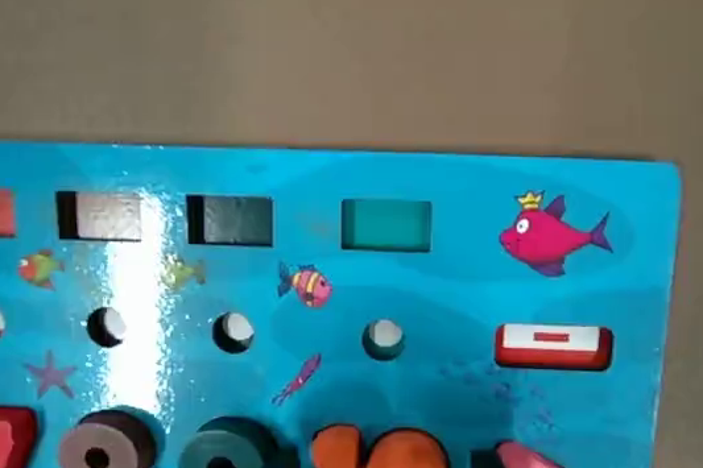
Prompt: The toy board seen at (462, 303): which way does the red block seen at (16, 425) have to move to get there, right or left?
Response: Right.

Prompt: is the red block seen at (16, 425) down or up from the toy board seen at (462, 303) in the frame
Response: Down.

